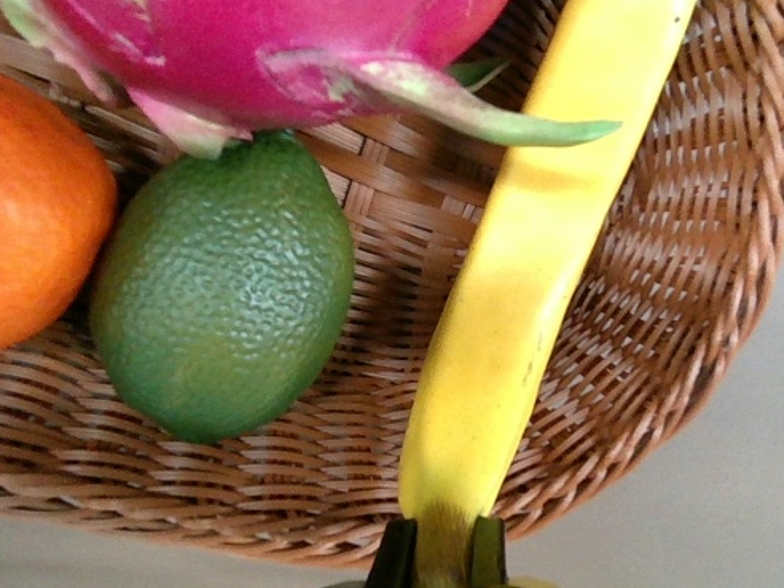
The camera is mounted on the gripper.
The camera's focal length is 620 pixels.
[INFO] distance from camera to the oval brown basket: 0.218 m
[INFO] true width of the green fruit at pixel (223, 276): 0.072 m
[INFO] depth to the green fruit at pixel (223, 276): 0.154 m
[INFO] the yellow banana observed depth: 0.138 m
